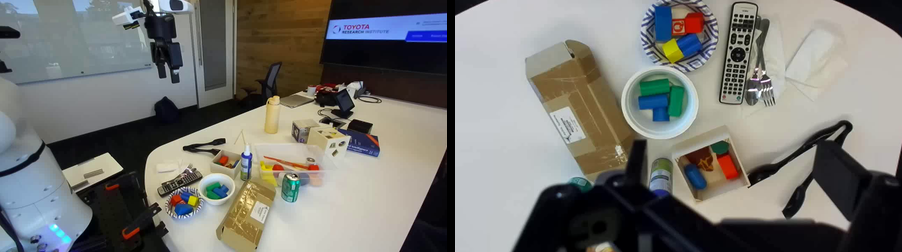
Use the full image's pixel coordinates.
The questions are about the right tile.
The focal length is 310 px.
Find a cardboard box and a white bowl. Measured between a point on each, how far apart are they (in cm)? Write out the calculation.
Cardboard box: at (580, 106), depth ≈ 61.5 cm
White bowl: at (651, 126), depth ≈ 66.7 cm
Gap in the image plane ≈ 14.5 cm
Depth gap = 66.7 − 61.5 = 5.2 cm
Distance = √(gap in the image plane² + depth gap²) = √(14.5² + 5.2²) = 15.4 cm
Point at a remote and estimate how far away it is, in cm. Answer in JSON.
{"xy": [739, 52], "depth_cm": 64.0}
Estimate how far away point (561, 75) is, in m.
0.59
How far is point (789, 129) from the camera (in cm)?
71.3
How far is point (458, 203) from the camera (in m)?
0.79
